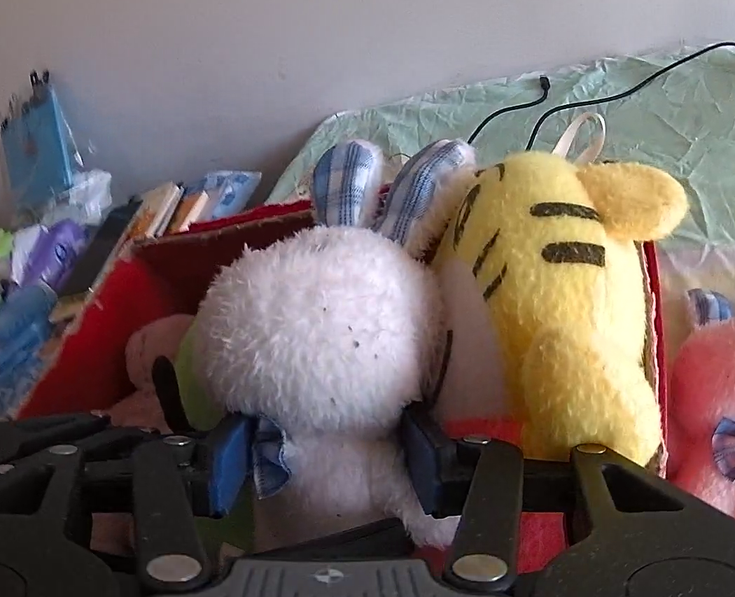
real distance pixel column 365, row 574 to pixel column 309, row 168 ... 56.4 centimeters
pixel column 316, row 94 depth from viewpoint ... 64.8 centimeters
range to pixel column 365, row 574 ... 5.5 centimeters
